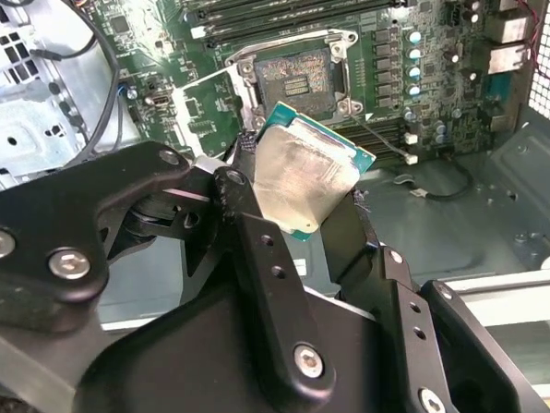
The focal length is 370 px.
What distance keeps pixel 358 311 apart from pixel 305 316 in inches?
1.04

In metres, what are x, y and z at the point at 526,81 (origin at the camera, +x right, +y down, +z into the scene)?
(0.180, -0.089, 0.260)

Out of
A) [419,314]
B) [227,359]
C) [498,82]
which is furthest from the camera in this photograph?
[498,82]

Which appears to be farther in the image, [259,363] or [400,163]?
[400,163]

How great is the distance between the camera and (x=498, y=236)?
0.248 meters

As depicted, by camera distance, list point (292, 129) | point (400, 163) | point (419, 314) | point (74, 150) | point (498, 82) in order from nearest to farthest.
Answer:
point (419, 314), point (292, 129), point (74, 150), point (498, 82), point (400, 163)

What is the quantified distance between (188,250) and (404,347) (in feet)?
0.207

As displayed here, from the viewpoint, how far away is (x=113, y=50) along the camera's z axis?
0.921 feet

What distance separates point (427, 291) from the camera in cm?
11.1

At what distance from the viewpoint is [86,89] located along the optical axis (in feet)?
1.027

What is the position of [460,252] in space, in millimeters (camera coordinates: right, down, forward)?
(125, 31, 246)

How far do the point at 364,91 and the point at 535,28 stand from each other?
0.117 metres

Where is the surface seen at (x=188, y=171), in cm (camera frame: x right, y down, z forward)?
(-2.5, -1.0, 10.8)

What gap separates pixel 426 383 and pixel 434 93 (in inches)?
10.96

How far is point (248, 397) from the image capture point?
59 mm

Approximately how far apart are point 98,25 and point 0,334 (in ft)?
0.925

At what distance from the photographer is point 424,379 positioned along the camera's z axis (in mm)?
72

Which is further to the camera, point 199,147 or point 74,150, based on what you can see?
point 199,147

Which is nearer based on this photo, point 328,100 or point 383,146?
point 328,100

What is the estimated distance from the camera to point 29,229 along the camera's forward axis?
0.203ft

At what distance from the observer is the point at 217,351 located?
6.3 cm

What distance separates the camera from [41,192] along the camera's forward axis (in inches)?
2.76
